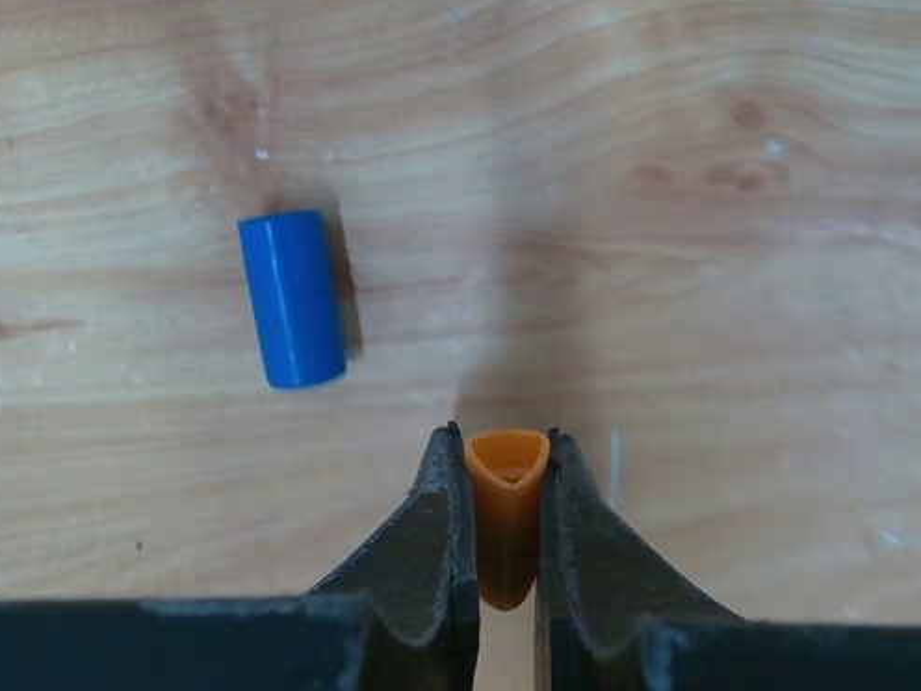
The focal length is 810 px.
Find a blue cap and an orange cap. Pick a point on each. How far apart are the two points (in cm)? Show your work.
Blue cap: at (285, 247), depth: about 13.9 cm
Orange cap: at (509, 452), depth: about 13.4 cm
Gap in the image plane: about 5.2 cm
Depth gap = 13.9 - 13.4 = 0.5 cm
Distance = sqrt(gap in the image plane^2 + depth gap^2) = sqrt(5.2^2 + 0.5^2) = 5.2 cm
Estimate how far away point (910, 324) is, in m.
0.142
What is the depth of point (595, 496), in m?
0.111
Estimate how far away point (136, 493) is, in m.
0.173
